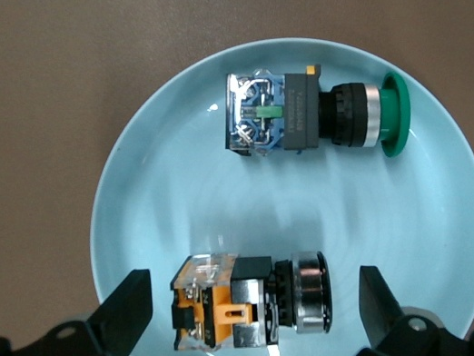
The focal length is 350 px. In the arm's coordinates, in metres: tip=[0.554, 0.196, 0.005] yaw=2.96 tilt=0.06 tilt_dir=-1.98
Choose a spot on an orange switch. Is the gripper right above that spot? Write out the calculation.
Orange switch: at (248, 301)
Where the gripper would land: (256, 275)
Error right in the picture ≈ -0.003 m
Error up in the picture ≈ -0.002 m
Picture right, in the arm's axes = (cos(yaw), sin(yaw)) = (cos(2.96), sin(2.96)) = (-0.984, 0.181)
Picture up, in the arm's axes = (-sin(yaw), cos(yaw)) = (-0.181, -0.984)
Move = error right × picture right + error up × picture up = -0.003 × (-0.984, 0.181) + (-0.002) × (-0.181, -0.984) = (0.003, 0.001) m
Goal = tip + move = (0.554, 0.196) + (0.003, 0.001) = (0.557, 0.197) m
Length of the move = √(0.003² + 0.001²) = 0.003 m
Lined up (within 0.02 m)? 0.003 < 0.02, so yes
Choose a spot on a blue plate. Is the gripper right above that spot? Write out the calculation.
Blue plate: at (167, 182)
Where the gripper would land: (256, 275)
Error right in the picture ≈ -0.044 m
Error up in the picture ≈ 0.043 m
Picture right, in the arm's axes = (cos(yaw), sin(yaw)) = (cos(2.96), sin(2.96)) = (-0.984, 0.181)
Picture up, in the arm's axes = (-sin(yaw), cos(yaw)) = (-0.181, -0.984)
Move = error right × picture right + error up × picture up = -0.044 × (-0.984, 0.181) + 0.043 × (-0.181, -0.984) = (0.036, -0.050) m
Goal = tip + move = (0.554, 0.196) + (0.036, -0.050) = (0.590, 0.146) m
Length of the move = √(0.036² + (-0.050)²) = 0.062 m
Lined up (within 0.02 m)? 0.062 ≥ 0.02, so no
